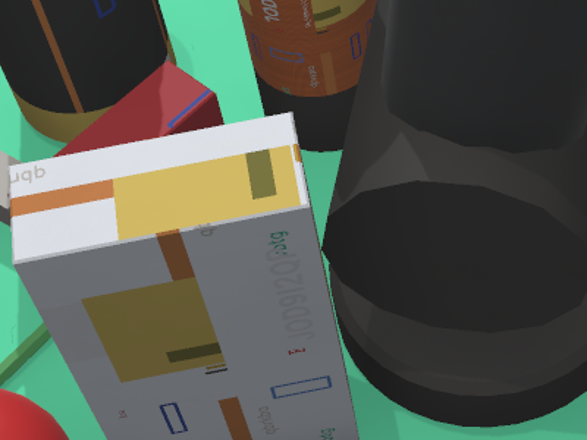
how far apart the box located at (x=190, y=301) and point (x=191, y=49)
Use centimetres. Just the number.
26.7
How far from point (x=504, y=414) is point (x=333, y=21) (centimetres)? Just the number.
17.4
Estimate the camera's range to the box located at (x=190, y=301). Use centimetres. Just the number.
47.4
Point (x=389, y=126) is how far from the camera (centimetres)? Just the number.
48.8
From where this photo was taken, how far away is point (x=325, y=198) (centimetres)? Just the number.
65.7
